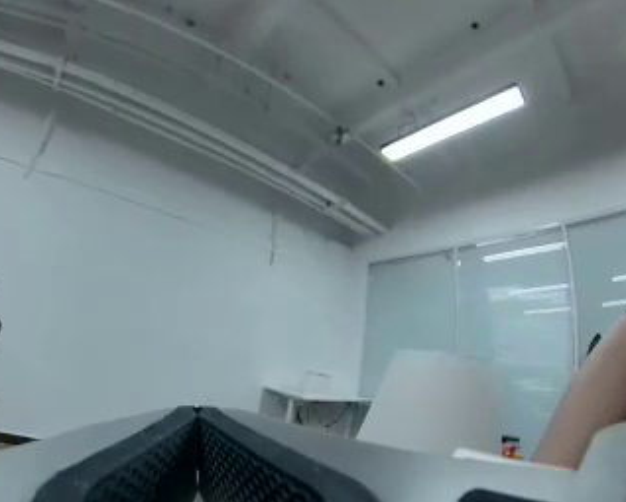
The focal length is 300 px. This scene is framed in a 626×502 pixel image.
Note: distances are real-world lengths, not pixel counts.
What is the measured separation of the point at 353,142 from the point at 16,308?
12.031 ft

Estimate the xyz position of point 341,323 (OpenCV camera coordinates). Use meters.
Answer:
(0.365, 0.869, 3.683)

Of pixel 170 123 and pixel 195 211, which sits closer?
pixel 170 123

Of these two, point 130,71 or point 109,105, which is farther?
point 130,71

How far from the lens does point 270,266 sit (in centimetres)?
307.3

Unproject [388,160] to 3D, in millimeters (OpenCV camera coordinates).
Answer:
(719, -820, 2848)

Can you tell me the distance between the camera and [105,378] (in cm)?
167.8

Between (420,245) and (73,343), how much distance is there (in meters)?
3.520

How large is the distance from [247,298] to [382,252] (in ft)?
6.038

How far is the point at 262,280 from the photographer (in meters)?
2.958

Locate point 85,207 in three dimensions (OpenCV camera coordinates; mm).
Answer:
(-1696, -370, 1795)

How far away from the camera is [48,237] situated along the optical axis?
1541mm

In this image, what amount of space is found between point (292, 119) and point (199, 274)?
69.88 inches

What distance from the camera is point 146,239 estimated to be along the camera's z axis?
213.6 centimetres

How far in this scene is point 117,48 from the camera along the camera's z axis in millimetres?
1876

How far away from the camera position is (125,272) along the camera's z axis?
76.73 inches

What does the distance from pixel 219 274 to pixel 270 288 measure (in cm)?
60.8

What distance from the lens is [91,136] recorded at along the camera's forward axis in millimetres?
1924

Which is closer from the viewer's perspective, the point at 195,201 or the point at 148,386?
the point at 148,386

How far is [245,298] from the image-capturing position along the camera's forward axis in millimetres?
2759

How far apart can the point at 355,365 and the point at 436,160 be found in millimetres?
2547
